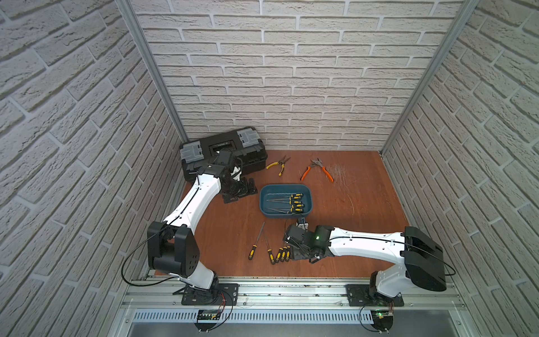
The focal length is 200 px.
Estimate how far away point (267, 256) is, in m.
0.844
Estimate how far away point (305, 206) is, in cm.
98.1
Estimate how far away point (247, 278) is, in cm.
81.9
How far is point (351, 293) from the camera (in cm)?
75.1
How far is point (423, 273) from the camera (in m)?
0.415
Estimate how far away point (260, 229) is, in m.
0.917
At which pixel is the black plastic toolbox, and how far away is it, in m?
(196, 155), 0.961 m
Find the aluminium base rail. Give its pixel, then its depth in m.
(271, 302), 0.746 m
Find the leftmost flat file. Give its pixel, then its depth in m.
(251, 254), 0.840 m
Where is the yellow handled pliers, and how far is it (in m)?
(282, 161), 1.173 m
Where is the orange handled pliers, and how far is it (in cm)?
(314, 163), 116.3 cm
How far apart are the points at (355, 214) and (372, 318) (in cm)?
40.5
